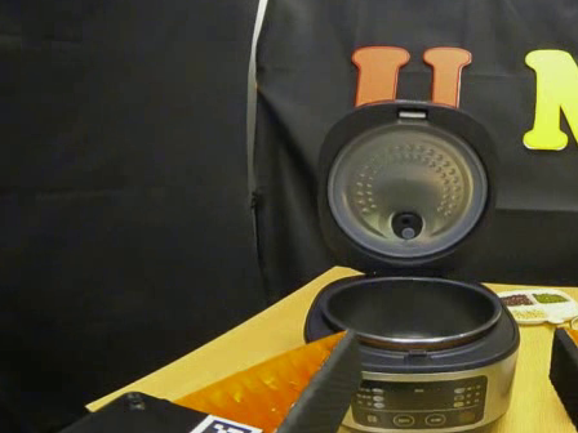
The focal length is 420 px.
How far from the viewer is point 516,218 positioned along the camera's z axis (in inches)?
35.42

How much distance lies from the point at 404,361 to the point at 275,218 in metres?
0.91

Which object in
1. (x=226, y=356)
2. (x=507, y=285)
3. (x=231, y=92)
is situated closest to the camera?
(x=226, y=356)

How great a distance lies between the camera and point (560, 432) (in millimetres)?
329

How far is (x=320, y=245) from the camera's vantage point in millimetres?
1180

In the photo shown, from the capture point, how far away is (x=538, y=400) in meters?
0.40

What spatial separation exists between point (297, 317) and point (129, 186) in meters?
0.53

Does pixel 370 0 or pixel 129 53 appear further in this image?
pixel 370 0

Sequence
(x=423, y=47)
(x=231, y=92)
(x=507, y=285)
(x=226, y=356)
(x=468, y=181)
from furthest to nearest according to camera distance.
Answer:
(x=231, y=92) → (x=423, y=47) → (x=507, y=285) → (x=226, y=356) → (x=468, y=181)

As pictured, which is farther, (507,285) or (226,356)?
(507,285)

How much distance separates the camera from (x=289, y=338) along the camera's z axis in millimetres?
646

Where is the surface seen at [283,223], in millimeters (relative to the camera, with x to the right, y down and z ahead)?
(-18, 24, 1219)

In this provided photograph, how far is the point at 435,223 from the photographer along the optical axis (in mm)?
502

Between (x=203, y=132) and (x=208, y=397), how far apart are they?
1.02 metres

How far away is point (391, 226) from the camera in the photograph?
0.52 meters

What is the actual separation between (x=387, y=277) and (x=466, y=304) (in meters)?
0.11

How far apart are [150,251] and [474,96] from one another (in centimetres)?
94.3

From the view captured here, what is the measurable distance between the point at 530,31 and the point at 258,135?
2.704ft

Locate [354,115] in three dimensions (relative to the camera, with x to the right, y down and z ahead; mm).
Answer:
(71, -129, 450)

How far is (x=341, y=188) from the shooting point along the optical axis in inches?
19.94

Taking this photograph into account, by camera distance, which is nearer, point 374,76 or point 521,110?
point 521,110

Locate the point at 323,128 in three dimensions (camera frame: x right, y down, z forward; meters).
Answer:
(0.088, -0.269, 1.103)

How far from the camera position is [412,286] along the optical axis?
501mm
